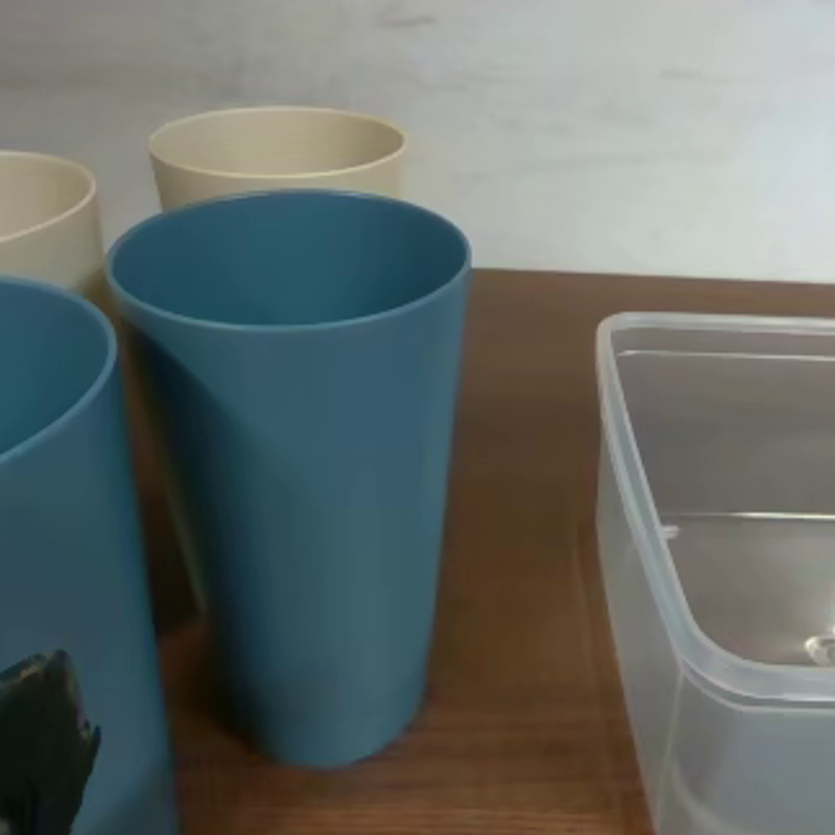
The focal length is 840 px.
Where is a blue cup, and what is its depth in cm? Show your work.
Pixel: (292, 289)
Edges: (270, 195), (411, 717)
Size in the image = sqrt((411 - 270)**2 + (717 - 195)**2) = 541 px
Physical size ~ 17.4 cm
Distance = focal length * physical size / size in the image = 840 * 17.4 / 541 = 27.0 cm
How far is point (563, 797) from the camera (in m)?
0.266
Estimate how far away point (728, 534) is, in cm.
37.9
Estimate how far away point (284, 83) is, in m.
0.549
